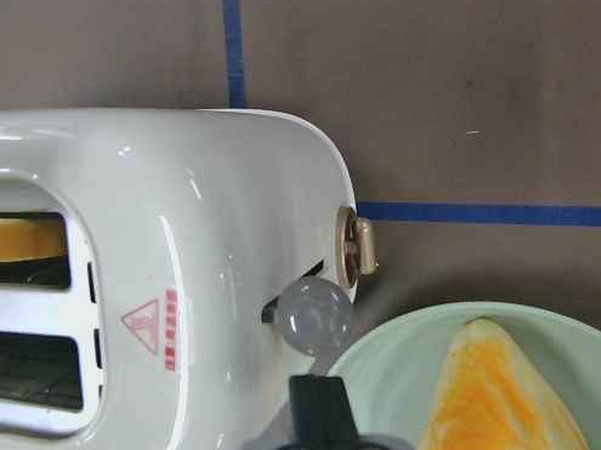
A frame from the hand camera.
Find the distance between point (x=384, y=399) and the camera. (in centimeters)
33.2 centimeters.
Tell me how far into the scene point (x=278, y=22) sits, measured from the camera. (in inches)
11.8 inches.
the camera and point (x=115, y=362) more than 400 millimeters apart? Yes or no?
No.
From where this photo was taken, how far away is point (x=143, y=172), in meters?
0.160 meters.
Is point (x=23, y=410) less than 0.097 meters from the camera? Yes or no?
No.
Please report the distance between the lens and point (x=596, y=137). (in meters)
0.271 meters.
